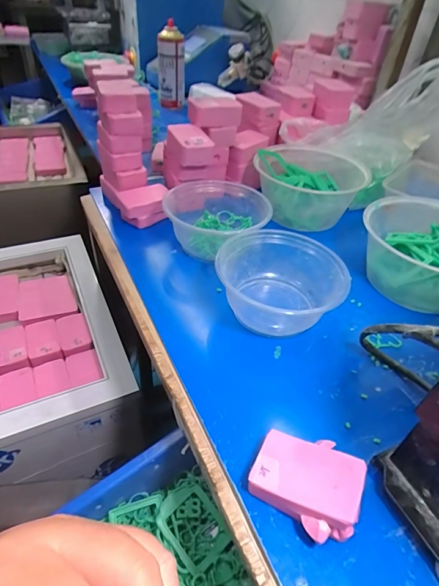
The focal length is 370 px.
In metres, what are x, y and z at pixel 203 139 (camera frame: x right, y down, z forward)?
(-0.021, -0.203, 0.493)

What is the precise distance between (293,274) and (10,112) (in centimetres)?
122.1

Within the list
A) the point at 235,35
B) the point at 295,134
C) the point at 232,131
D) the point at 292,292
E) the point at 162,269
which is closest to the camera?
the point at 292,292

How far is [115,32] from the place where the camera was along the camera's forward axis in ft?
3.842

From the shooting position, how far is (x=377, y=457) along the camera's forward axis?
0.938 feet

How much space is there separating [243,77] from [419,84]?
0.574m

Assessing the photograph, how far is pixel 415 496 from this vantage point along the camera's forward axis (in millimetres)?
262

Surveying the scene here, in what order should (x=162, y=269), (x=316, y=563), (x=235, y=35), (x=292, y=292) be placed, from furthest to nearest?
(x=235, y=35) → (x=162, y=269) → (x=292, y=292) → (x=316, y=563)

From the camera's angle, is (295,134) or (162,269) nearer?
(162,269)

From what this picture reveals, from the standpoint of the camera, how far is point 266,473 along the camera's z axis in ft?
0.861

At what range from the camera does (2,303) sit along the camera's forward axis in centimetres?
63.4

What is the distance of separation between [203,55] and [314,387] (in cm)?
98.7

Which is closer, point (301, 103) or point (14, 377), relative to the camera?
point (14, 377)

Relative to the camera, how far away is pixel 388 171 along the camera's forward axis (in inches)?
21.82

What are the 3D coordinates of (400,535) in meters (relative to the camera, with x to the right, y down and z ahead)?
(0.125, 0.168, 0.257)

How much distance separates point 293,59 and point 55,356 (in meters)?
0.914

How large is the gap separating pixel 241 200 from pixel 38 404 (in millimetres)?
379

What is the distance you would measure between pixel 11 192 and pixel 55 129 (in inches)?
15.25

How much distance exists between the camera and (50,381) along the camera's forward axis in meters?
0.560

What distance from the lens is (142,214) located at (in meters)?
0.507

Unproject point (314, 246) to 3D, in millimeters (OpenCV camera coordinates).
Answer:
(108, -53, 423)

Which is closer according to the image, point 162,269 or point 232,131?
point 162,269

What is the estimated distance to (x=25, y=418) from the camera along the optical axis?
0.459 metres
